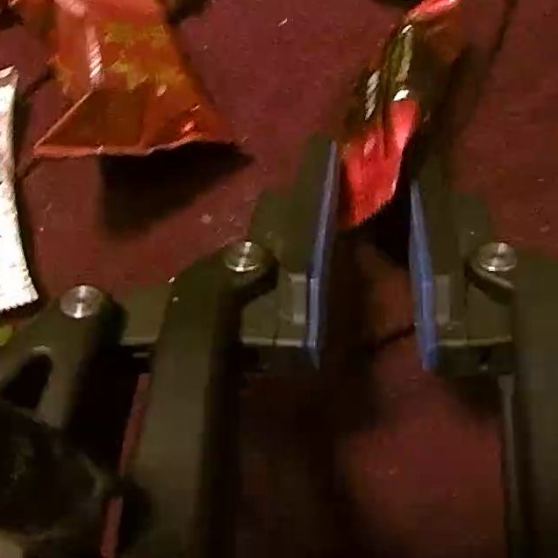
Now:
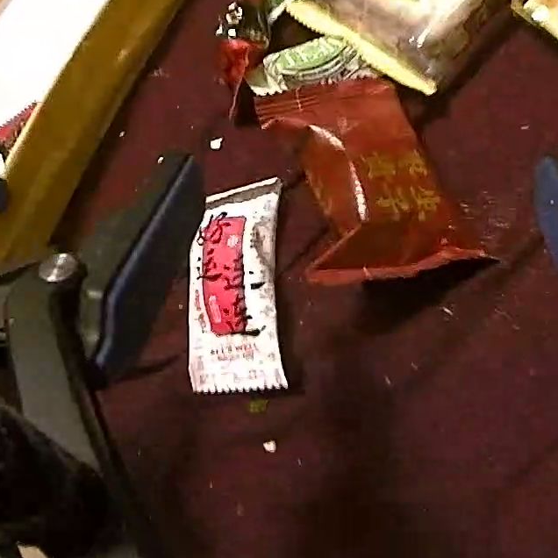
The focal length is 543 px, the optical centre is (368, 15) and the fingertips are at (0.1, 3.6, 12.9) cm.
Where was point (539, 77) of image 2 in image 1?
out of view
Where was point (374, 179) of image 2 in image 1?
[111, 43]
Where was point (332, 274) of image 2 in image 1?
[63, 149]
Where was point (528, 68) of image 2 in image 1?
out of view
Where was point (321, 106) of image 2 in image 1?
out of view
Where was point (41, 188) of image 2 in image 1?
out of view
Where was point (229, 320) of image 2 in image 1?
out of view
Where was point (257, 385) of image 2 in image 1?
[6, 304]
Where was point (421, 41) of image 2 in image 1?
out of view
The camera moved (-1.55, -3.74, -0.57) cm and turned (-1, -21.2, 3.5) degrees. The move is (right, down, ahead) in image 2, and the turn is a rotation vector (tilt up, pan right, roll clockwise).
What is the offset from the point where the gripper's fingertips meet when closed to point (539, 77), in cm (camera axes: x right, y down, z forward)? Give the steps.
Match in image 1: out of view, so can't triangulate
Depth by eye ≈ 17.7 cm
Right of the camera ≈ 5.8 cm
Down from the camera ≈ 2.1 cm
Offset = (right, down, depth) - fingertips = (5.8, 2.1, 17.7) - (0.1, 3.6, 12.9) = (5.7, -1.5, 4.8) cm
Between the fingers? no
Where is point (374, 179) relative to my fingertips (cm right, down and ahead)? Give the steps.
Match in image 1: (111, 43)
Lens distortion: noticeable, but triangulation still works here
Corrected for the turn = (111, 43) rotated by (1, 21.2, -3.5) degrees = (330, 40)
Shift in y = 40 - 179 = -139 px
Pixels from centre = 40 - 15 = 25 px
Depth = (focal length × move down - pixels from centre × move ahead) / shift = (543 × (-3.74) - 25 × (-0.57)) / (-139) = (-2030.82 - (-14.25)) / (-139) = -2016.57 / (-139) = 14.5 cm
Right of the camera = (x - centre x) × depth / focal length = (374 - 368) × 14.5 / 543 = 0.2 cm
Down from the camera = (y - centre y) × depth / focal length = (179 - 15) × 14.5 / 543 = 4.4 cm
Offset = (right, down, depth) - fingertips = (0.2, 4.4, 14.5) - (0.1, 3.6, 12.9) = (0.1, 0.8, 1.6) cm
Between the fingers? maybe
